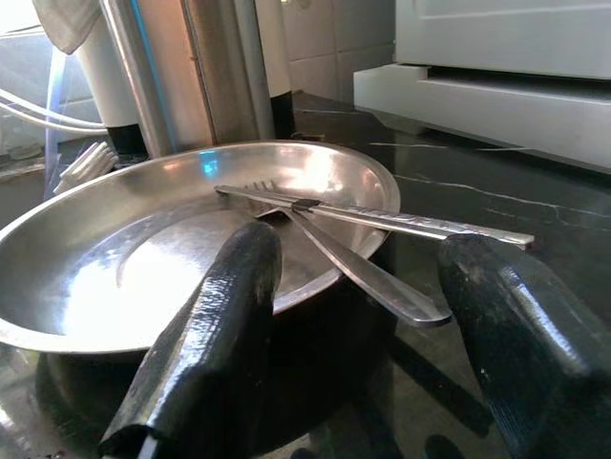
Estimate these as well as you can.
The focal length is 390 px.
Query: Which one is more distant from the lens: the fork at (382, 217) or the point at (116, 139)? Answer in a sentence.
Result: The point at (116, 139) is farther.
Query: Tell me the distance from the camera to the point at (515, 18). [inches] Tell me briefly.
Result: Depth: 13.1 inches.
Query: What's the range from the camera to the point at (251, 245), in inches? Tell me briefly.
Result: Approximately 3.3 inches.
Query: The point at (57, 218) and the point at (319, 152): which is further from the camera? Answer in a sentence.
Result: I'd go with the point at (319, 152).
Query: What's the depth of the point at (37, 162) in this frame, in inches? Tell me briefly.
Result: Roughly 16.8 inches from the viewpoint.
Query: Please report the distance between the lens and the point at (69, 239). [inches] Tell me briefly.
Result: 8.2 inches from the camera.
